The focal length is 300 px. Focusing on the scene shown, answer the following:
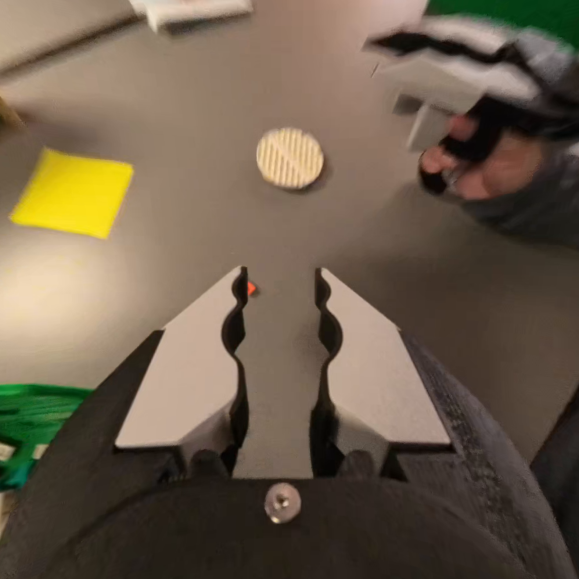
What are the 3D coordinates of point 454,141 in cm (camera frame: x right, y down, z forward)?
(11.9, -10.7, 22.1)

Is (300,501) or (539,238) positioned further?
(539,238)

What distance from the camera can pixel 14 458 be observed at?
7.21 inches

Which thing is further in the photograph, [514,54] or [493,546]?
[514,54]

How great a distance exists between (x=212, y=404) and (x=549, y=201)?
30.9cm

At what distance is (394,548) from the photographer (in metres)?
0.044

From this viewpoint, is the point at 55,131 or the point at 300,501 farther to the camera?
the point at 55,131

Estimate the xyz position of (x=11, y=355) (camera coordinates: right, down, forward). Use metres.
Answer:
(-0.201, 0.048, 0.209)

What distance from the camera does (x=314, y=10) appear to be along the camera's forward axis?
1.315 ft

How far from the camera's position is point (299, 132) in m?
0.301

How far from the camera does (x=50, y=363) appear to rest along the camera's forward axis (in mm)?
210

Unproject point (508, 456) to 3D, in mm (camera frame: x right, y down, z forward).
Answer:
(45, 35, 60)

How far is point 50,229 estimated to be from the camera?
249 millimetres

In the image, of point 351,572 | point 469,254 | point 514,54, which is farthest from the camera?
point 469,254

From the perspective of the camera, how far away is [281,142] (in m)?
0.294

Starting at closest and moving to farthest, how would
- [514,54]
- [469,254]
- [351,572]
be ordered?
[351,572]
[514,54]
[469,254]

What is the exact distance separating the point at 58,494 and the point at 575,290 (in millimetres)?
381

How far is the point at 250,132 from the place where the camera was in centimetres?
31.3

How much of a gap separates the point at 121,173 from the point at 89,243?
76mm

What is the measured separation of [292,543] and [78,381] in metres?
0.225

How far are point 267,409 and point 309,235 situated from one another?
153 millimetres

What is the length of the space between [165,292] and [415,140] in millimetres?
223

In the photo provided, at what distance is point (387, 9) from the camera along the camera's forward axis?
16.42 inches
